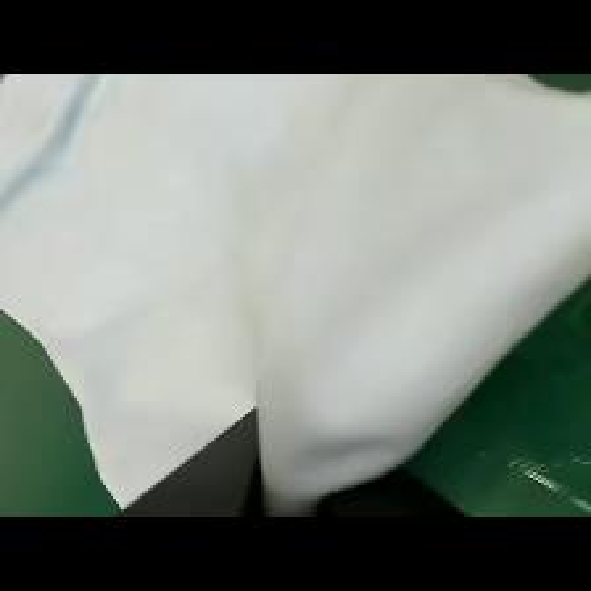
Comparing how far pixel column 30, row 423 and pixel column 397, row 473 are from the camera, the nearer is pixel column 397, row 473.
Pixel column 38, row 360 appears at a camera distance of 34.4 centimetres.
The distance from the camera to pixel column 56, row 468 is 33.5 centimetres.
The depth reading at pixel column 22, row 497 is 34.5 centimetres.
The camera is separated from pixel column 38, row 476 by 34.1 centimetres.
